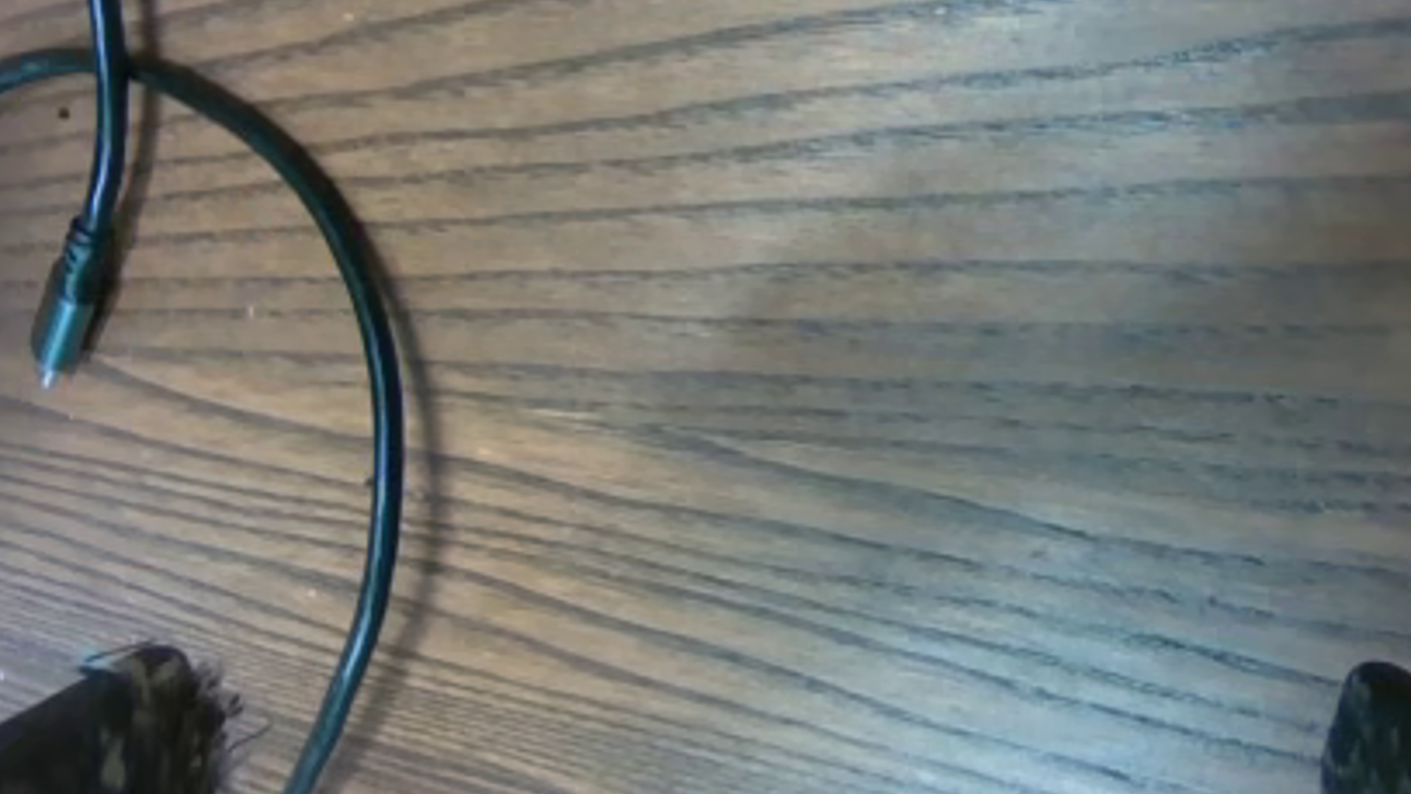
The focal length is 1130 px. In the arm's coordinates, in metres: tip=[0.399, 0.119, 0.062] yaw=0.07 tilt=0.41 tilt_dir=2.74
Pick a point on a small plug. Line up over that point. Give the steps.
Small plug: at (78, 289)
Where the gripper would land: (971, 438)
Offset right in the picture ≈ -0.177 m
Offset up in the picture ≈ 0.005 m
Picture right, in the arm's axes = (cos(yaw), sin(yaw)) = (cos(0.07), sin(0.07)) = (0.998, 0.070)
Picture up, in the arm's axes = (-sin(yaw), cos(yaw)) = (-0.070, 0.998)
Move = offset right · picture right + offset up · picture up = -0.177 · (0.998, 0.070) + 0.005 · (-0.070, 0.998) = (-0.177, -0.007) m
Target = tip + move = (0.399, 0.119) + (-0.177, -0.007) = (0.222, 0.112) m
Length of the move = √((-0.177)² + (-0.007)²) = 0.177 m
Already lined up (within 0.02 m)? 0.177 ≥ 0.02, so no
